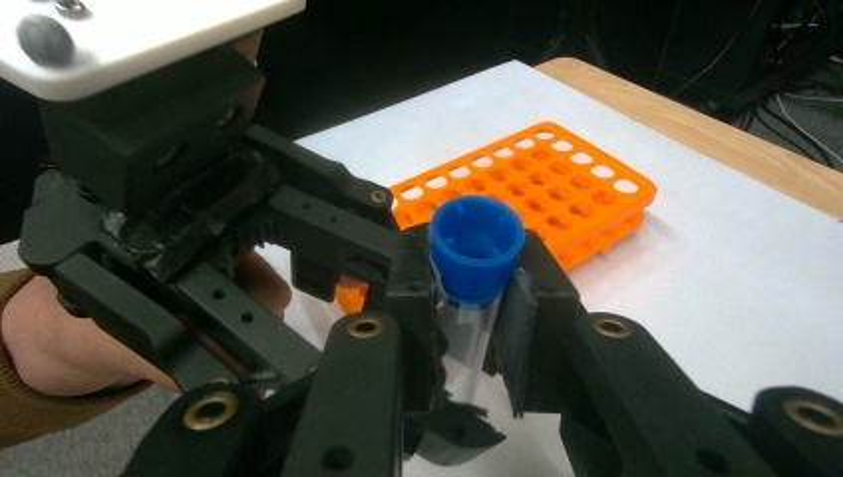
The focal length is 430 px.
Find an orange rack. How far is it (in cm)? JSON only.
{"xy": [577, 193], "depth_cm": 32.1}
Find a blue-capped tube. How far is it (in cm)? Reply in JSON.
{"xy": [476, 223], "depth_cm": 9.2}
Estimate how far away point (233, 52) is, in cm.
12.7
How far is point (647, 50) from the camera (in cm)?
137.2
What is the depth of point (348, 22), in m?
1.059
